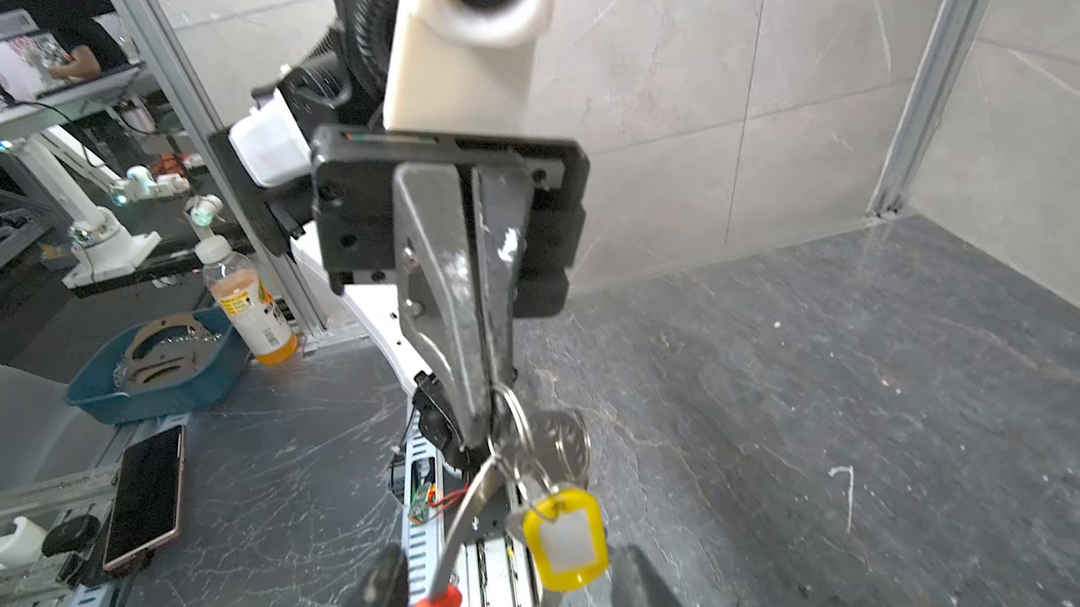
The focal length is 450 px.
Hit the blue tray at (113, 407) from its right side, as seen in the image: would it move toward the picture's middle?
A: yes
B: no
B
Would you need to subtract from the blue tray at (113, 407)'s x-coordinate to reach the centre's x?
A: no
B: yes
A
